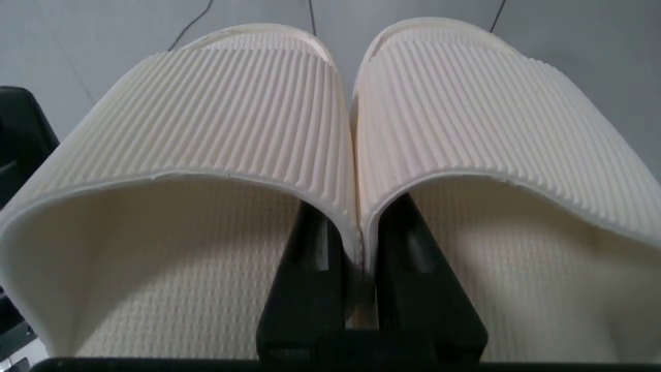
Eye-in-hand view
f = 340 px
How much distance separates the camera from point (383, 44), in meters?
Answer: about 0.168 meters
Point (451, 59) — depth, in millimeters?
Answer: about 138 millimeters
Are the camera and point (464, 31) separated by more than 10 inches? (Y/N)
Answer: N
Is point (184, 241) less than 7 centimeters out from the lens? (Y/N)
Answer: N
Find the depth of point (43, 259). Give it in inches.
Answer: about 3.9 inches
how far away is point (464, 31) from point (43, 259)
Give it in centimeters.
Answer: about 20.4 centimeters
